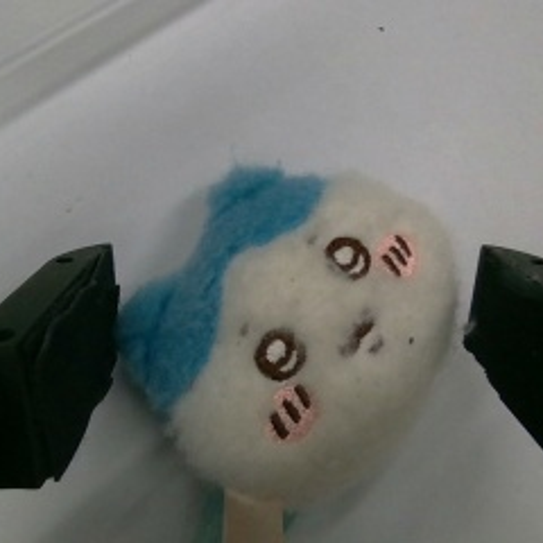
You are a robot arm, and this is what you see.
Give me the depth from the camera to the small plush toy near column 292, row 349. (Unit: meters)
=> 0.083m
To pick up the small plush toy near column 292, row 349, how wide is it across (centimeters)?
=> 4.8cm
